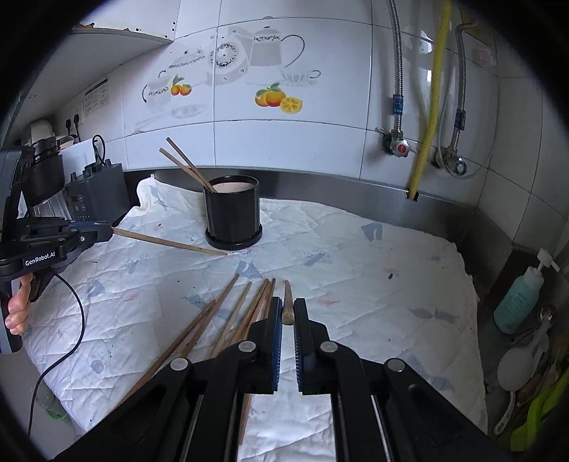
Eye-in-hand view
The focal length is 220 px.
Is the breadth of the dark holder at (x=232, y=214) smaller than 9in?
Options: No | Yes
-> Yes
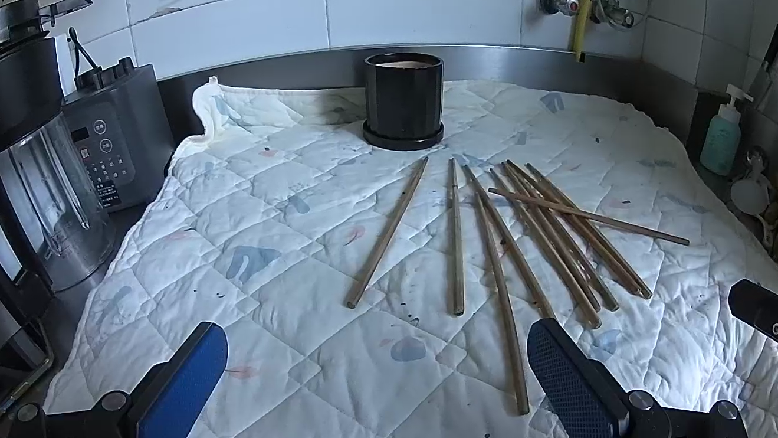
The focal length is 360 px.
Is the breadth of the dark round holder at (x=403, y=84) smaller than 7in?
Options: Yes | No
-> Yes
